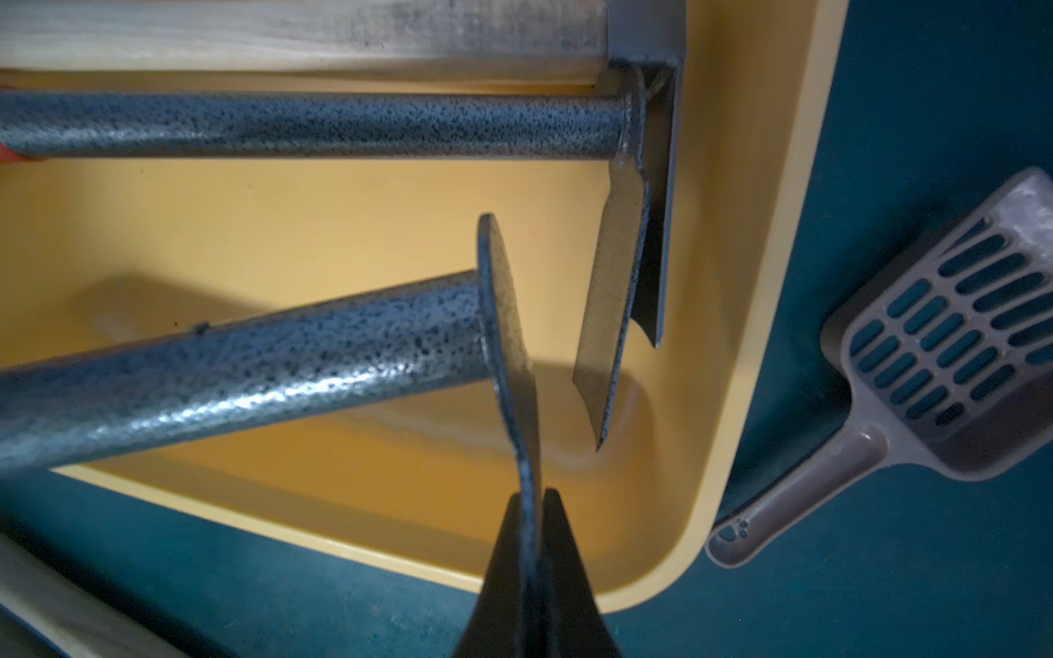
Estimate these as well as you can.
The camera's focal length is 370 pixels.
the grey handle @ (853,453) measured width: 21mm
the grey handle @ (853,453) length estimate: 93mm
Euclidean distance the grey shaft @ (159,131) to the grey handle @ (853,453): 291mm
